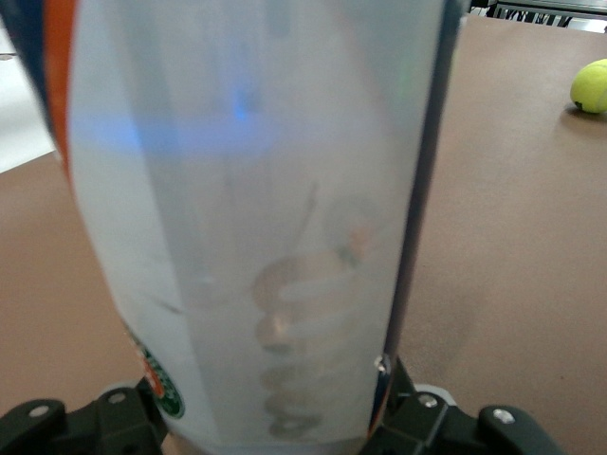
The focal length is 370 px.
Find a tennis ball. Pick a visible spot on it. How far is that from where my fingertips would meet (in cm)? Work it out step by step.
Where the fingertips would meet: at (283, 370), depth ≈ 16.4 cm
Tennis ball: at (589, 87), depth ≈ 47.1 cm
Forward = object depth − fingertip depth = 47.1 − 16.4 = 30.7 cm
Right of the fingertips ≈ 37.6 cm
Down from the fingertips ≈ -24.8 cm
Distance = √(forward² + right² + down²) = √(30.7² + 37.6² + (-24.8)²) = 54.5 cm
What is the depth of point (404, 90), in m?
0.07
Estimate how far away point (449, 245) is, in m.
0.29
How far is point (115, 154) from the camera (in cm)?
6.2
